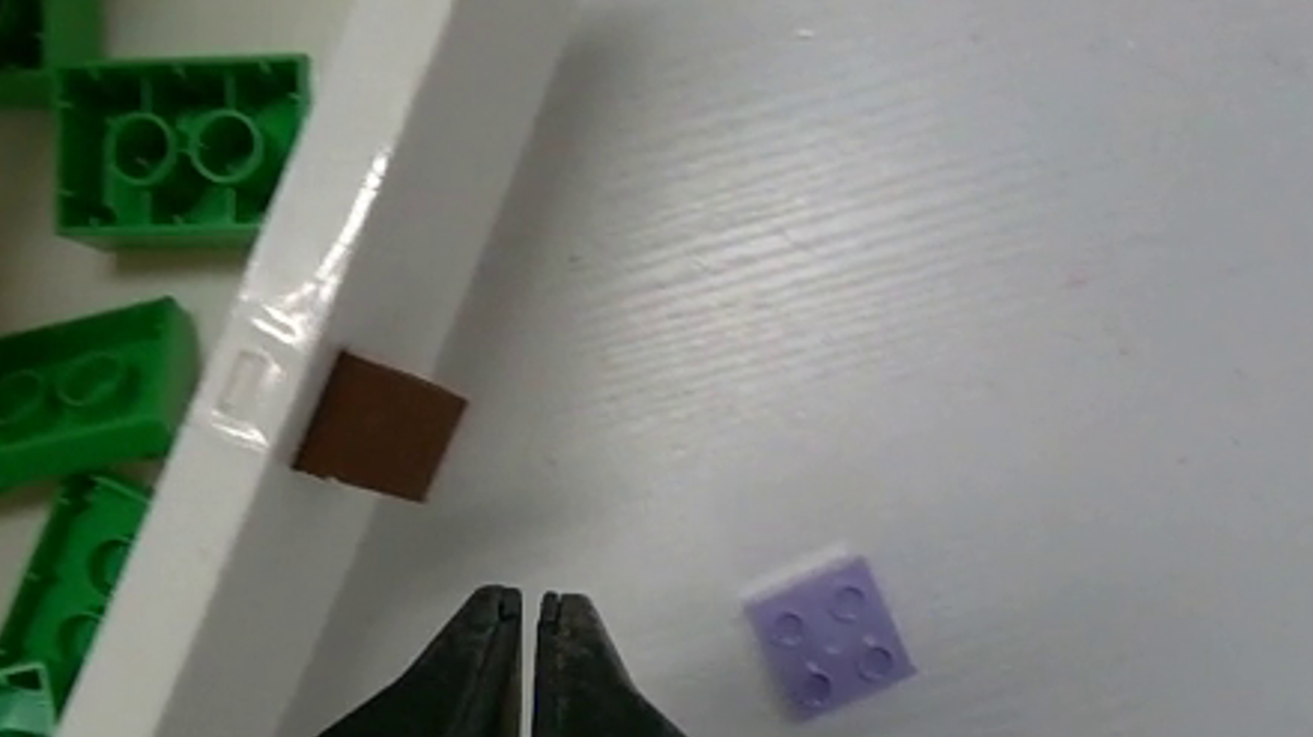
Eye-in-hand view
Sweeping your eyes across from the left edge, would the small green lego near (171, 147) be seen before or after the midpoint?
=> Before
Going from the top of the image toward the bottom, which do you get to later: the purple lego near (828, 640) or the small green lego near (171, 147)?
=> The purple lego
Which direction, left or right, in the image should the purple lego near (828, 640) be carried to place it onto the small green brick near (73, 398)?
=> Left
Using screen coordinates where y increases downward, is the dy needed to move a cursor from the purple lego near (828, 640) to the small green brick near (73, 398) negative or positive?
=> Negative
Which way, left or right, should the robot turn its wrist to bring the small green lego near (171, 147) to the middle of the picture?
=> Left
